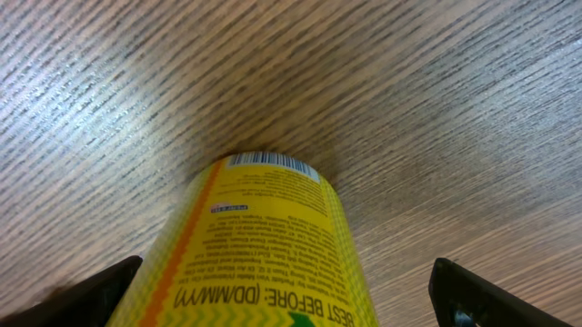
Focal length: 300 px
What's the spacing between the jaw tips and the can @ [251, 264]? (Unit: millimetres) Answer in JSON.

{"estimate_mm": 38}

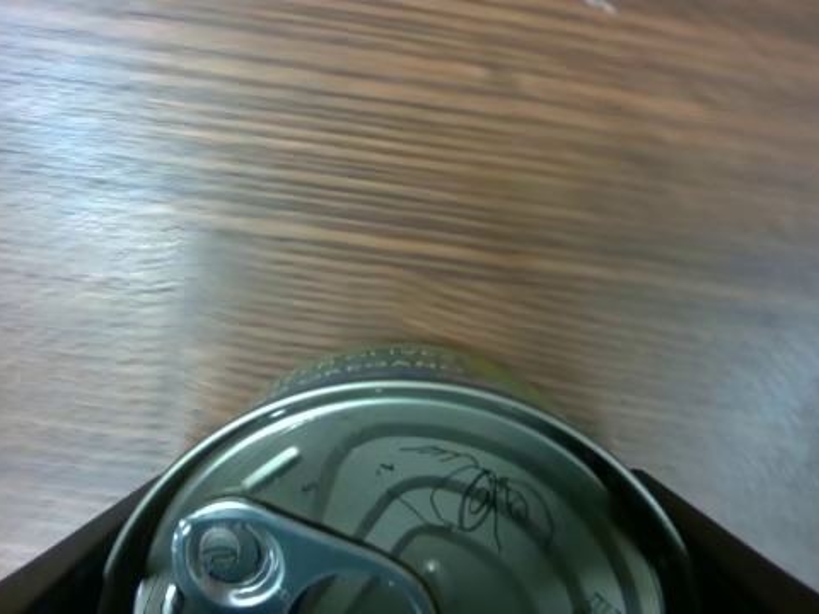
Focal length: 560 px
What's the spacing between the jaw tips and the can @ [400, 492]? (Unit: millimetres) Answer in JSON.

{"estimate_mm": 19}

